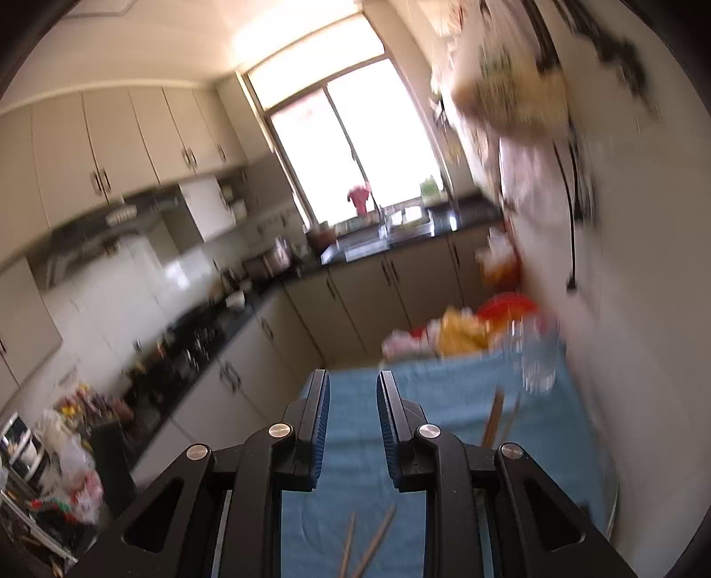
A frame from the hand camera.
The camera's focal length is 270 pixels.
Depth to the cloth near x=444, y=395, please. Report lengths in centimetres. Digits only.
56.7
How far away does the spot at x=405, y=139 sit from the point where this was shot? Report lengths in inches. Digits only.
65.1
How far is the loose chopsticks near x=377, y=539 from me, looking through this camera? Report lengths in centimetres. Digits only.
33.3
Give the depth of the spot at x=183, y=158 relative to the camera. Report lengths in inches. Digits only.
50.6
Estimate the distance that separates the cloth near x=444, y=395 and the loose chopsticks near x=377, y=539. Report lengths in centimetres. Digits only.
34.5
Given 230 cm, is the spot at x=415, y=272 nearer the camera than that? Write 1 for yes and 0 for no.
1
